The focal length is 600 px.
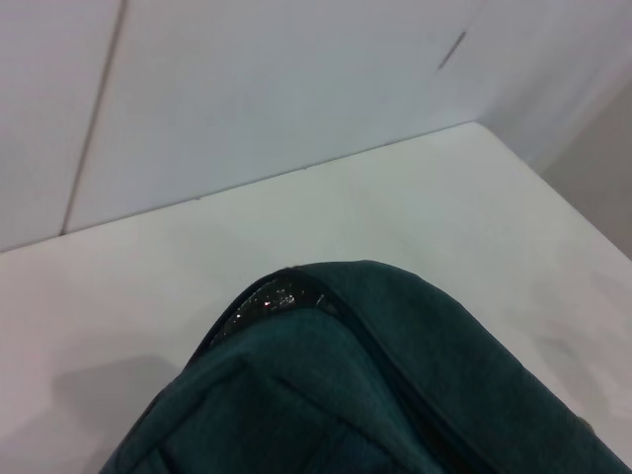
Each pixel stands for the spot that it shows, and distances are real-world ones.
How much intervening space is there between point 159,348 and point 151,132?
0.443 ft

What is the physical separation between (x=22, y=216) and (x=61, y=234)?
4.2cm

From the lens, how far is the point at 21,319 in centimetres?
35.0

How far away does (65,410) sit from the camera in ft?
1.076

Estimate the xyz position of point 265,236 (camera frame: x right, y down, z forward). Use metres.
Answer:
(-0.036, -0.003, 0.489)

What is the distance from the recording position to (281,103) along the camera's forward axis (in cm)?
45.4

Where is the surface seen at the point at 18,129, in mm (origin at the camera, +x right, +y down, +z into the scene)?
(-146, -55, 305)

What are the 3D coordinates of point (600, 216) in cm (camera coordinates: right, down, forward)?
(80.0, -6.4, 166.9)

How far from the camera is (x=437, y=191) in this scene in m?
0.664

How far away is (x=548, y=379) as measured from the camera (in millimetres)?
540

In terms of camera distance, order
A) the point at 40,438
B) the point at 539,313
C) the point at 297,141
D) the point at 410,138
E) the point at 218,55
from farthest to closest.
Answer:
1. the point at 410,138
2. the point at 539,313
3. the point at 297,141
4. the point at 218,55
5. the point at 40,438

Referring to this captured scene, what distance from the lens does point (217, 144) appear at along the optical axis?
1.444 feet

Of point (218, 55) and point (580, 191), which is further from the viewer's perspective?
point (580, 191)

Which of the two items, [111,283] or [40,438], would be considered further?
[111,283]

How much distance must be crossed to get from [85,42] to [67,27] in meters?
0.015

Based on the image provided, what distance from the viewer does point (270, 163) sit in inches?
20.43

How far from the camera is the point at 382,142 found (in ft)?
2.173

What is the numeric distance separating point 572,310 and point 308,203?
0.306 meters

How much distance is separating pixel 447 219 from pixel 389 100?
14.2cm

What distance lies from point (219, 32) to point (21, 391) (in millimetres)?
227

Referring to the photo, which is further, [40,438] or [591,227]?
[591,227]

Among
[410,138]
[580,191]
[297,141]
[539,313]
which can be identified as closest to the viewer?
[297,141]

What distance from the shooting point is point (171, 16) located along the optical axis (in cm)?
31.5
